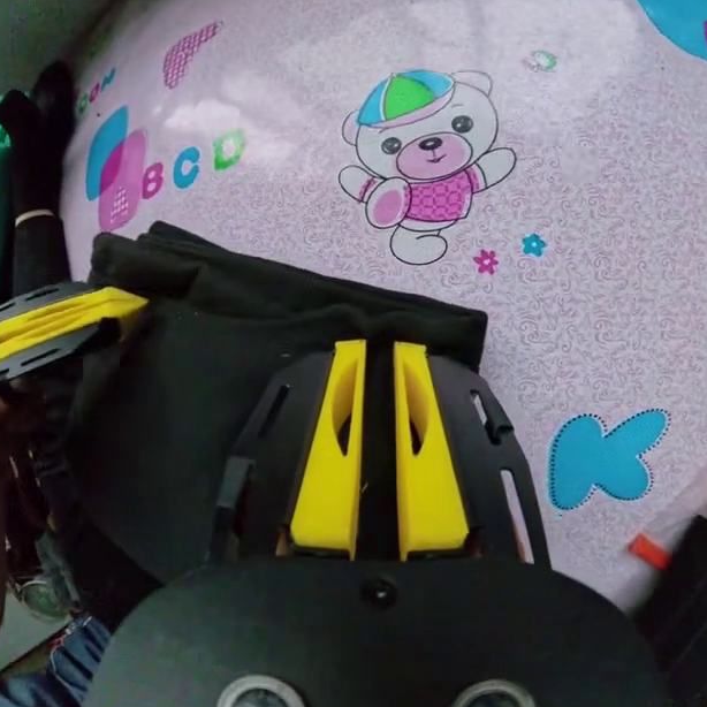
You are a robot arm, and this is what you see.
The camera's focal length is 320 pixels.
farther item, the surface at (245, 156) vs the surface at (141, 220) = surface at (141, 220)
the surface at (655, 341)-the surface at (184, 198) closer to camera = surface at (655, 341)
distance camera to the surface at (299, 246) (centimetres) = 22
